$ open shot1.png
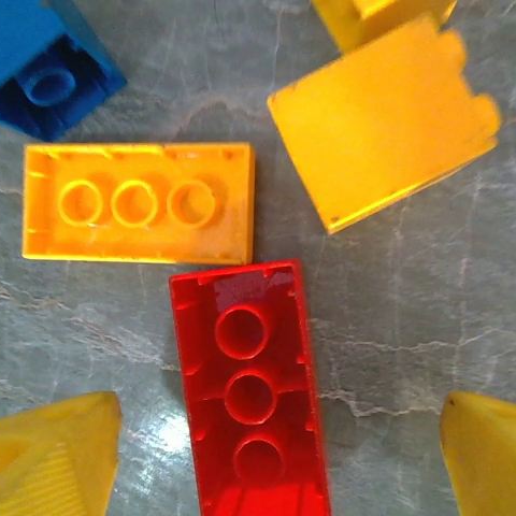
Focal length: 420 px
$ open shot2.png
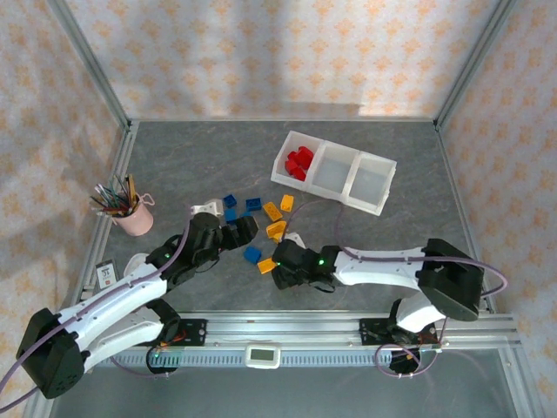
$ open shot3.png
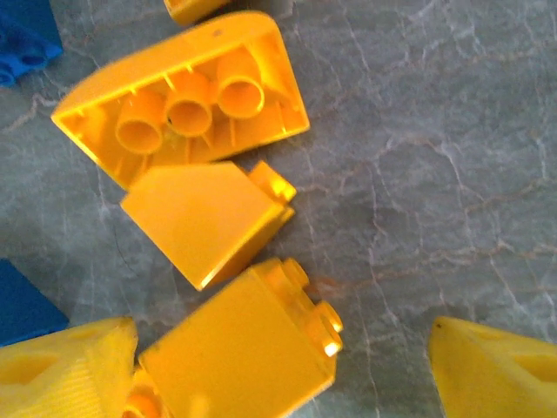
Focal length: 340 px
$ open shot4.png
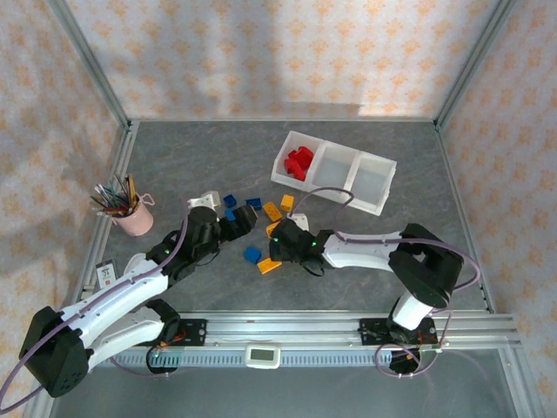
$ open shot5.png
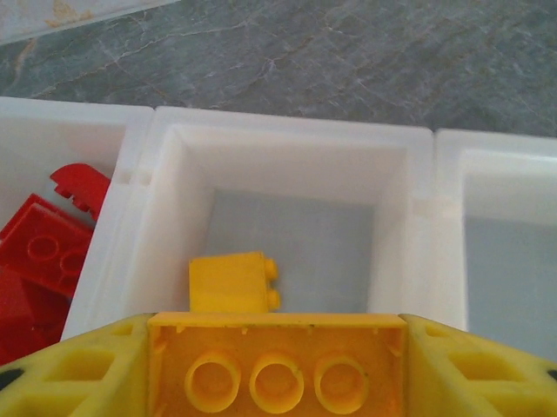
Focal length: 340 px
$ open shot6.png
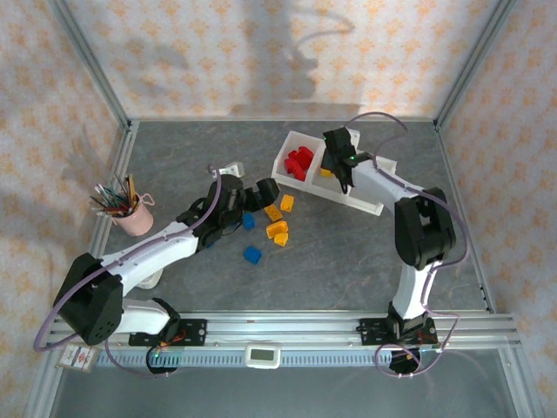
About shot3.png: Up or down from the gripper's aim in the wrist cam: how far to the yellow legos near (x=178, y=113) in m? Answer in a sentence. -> Jog 0.054 m up.
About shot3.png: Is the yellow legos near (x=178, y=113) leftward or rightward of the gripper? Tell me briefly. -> From what I can see, left.
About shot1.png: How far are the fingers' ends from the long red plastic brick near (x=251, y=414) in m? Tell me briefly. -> Around 0.013 m, I'd say.
